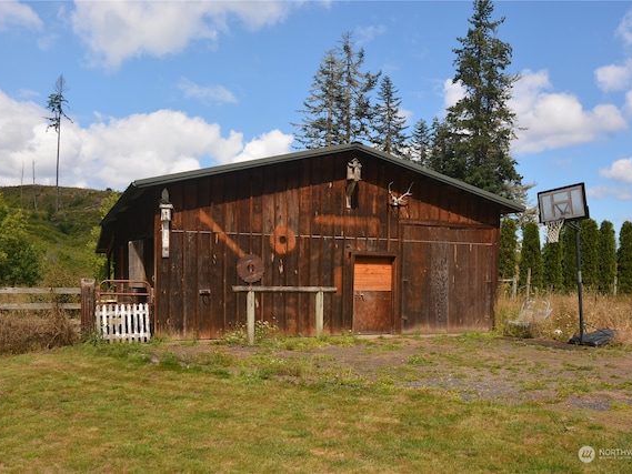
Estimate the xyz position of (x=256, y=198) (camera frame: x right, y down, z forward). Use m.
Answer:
(-1.41, -0.91, 13.44)

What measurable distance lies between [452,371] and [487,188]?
97.3 ft

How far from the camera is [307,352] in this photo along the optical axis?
11.4 meters

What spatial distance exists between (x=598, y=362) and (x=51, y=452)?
9263mm

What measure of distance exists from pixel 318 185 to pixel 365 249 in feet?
6.60

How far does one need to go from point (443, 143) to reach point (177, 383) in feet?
115

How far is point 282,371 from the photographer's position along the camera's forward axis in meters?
8.96

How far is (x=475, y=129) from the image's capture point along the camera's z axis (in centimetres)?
3842

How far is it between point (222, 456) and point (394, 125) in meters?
45.8

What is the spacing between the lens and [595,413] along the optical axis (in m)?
6.88

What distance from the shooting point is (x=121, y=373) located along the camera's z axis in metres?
9.17

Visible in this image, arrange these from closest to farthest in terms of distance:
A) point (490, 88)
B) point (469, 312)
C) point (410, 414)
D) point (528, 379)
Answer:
point (410, 414), point (528, 379), point (469, 312), point (490, 88)

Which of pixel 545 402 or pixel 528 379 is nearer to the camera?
pixel 545 402

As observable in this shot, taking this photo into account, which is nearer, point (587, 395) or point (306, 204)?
point (587, 395)

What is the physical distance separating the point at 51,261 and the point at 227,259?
92.3ft

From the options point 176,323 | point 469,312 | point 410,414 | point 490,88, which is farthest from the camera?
point 490,88

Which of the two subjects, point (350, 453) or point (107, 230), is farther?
point (107, 230)

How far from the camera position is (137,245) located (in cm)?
1526

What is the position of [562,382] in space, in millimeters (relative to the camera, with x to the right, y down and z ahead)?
(3687, 2177, 8632)

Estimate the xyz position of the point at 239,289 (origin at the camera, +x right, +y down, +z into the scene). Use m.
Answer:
(-1.74, 1.18, 12.95)

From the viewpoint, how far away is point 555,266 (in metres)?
24.6

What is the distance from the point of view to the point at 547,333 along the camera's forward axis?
47.3ft

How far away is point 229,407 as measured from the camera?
7098mm
